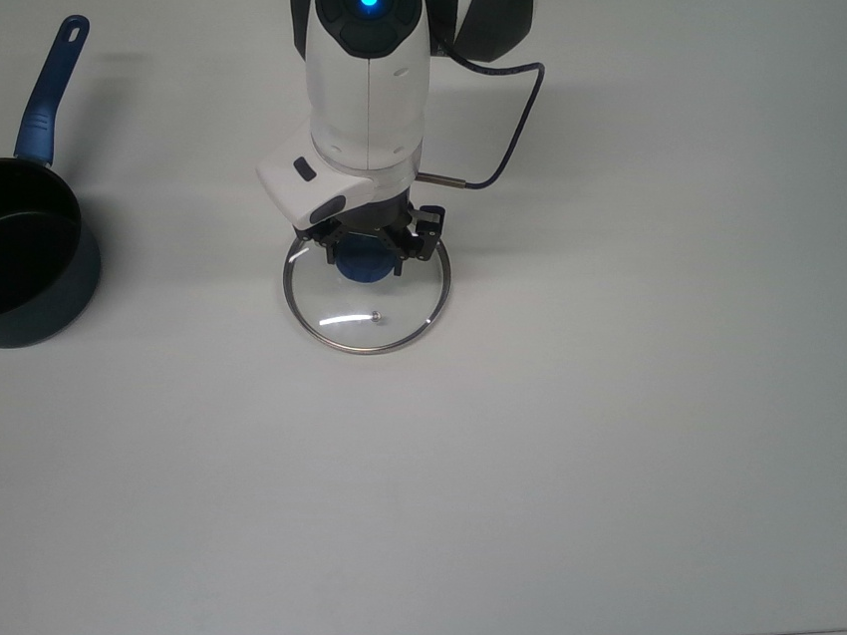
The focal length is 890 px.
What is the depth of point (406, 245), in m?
0.837
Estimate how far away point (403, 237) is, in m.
0.842
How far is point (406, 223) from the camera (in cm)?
78.6
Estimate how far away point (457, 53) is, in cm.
67.6
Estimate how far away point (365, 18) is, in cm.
56.1
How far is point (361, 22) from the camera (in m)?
0.560
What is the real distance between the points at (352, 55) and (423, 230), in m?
0.261
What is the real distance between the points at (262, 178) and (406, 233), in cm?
19.0
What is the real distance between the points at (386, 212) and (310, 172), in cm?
8.5
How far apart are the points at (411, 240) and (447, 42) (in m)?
0.227
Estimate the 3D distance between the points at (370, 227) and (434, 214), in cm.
7.2
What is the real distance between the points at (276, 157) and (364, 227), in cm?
10.3
